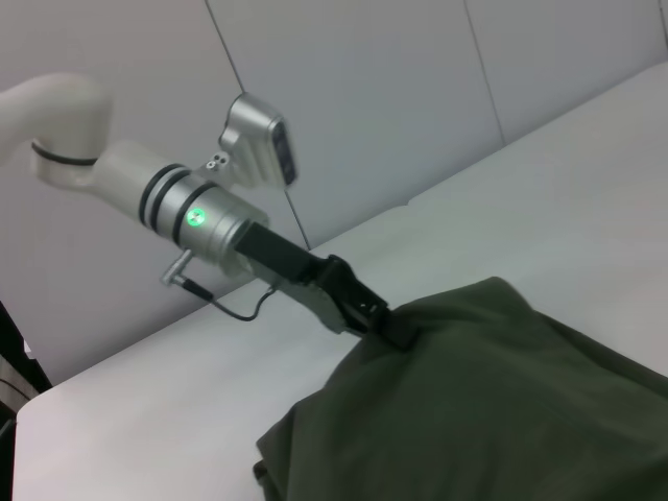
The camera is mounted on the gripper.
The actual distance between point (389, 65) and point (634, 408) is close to 698 mm.
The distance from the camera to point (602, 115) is 1005 mm.
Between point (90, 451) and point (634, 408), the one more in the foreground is point (634, 408).
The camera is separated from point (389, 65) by 961 mm.
